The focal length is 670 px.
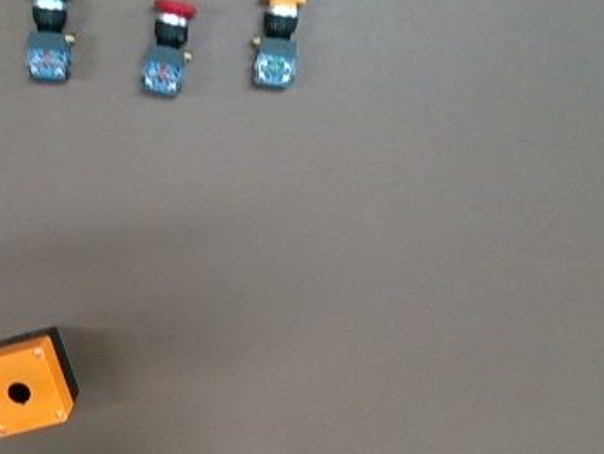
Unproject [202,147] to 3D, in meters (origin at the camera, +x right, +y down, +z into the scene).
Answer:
(-0.094, -0.074, 0.628)

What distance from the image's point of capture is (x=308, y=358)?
678 millimetres

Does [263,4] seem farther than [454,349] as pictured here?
No

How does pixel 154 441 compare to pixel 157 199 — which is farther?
pixel 154 441

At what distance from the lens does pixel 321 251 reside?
66.0 centimetres

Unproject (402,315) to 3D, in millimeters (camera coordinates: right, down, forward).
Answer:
(99, 89, 682)

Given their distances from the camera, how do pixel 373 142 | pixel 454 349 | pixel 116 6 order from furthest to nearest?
pixel 454 349, pixel 373 142, pixel 116 6

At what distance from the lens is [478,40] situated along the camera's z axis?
25.35 inches

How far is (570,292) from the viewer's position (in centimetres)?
70.0

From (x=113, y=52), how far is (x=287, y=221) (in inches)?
8.81

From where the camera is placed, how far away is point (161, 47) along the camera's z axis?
1.927ft

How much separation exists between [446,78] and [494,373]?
0.300 metres

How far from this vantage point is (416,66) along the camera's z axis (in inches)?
25.22

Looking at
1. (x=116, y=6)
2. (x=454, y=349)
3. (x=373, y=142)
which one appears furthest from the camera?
(x=454, y=349)

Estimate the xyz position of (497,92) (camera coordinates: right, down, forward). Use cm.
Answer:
(17.7, -12.2, 65.5)

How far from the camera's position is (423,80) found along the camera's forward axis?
25.34 inches

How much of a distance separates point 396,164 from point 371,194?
3.5 cm

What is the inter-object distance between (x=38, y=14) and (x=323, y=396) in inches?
17.80

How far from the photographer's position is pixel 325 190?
65.0cm

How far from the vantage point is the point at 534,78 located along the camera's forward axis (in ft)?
2.155

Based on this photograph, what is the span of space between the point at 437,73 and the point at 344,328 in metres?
0.256

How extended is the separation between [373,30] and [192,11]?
164mm
